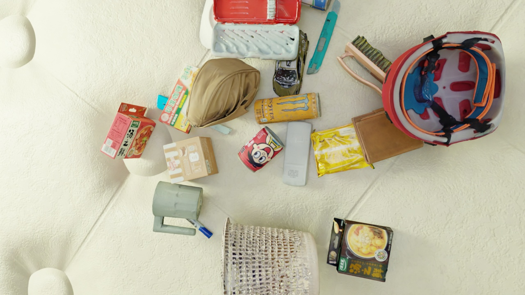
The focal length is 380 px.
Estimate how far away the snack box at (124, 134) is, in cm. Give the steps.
Opposite edges: (141, 106), (118, 159)
Real size ≈ 14.0 cm
Apparent size = √((141 − 118)² + (159 − 106)²) = 58 px
Distance = focal length × real size ÷ apparent size = 380 × 14.0 ÷ 58 = 91.7 cm
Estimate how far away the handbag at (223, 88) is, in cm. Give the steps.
Opposite edges: (189, 93), (257, 92)
Real size ≈ 14.6 cm
Apparent size = √((257 − 189)² + (93 − 92)²) = 68 px
Distance = focal length × real size ÷ apparent size = 380 × 14.6 ÷ 68 = 81.6 cm
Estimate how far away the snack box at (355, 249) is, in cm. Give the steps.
Opposite edges: (329, 245), (389, 255)
Real size ≈ 13.6 cm
Apparent size = √((389 − 329)² + (255 − 245)²) = 61 px
Distance = focal length × real size ÷ apparent size = 380 × 13.6 ÷ 61 = 84.7 cm
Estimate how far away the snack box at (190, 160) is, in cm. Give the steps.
Opposite edges: (166, 164), (214, 153)
Real size ≈ 11.6 cm
Apparent size = √((214 − 166)² + (164 − 153)²) = 49 px
Distance = focal length × real size ÷ apparent size = 380 × 11.6 ÷ 49 = 90.0 cm
